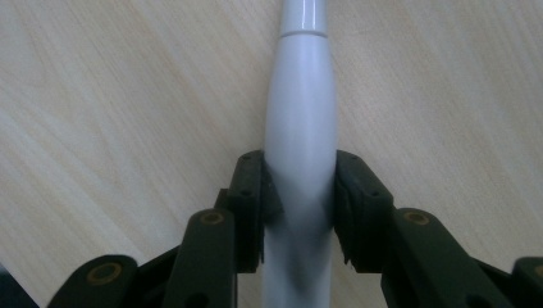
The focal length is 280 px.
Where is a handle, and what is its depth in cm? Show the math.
Location: (301, 109)
Edge pixels: (265, 153), (334, 154)
Span in the image = √((334 - 265)² + (154 - 153)²) = 69 px
Physical span ≈ 2.2 cm
Depth = focal length · physical span / span in the image = 280 · 2.2 / 69 = 8.9 cm
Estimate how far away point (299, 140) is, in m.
0.085
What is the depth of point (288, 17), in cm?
8.6
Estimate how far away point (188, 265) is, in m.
0.054
